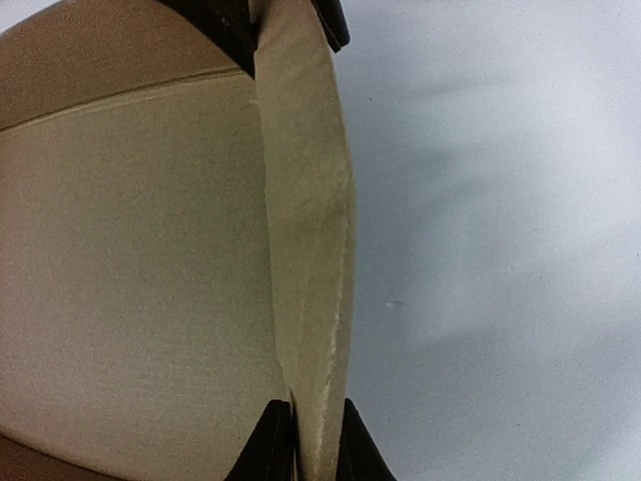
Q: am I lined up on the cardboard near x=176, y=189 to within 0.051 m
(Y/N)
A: N
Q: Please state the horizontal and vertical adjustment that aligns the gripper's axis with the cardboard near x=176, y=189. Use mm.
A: Left by 54 mm, up by 49 mm
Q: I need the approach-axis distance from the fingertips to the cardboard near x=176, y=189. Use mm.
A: Roughly 66 mm
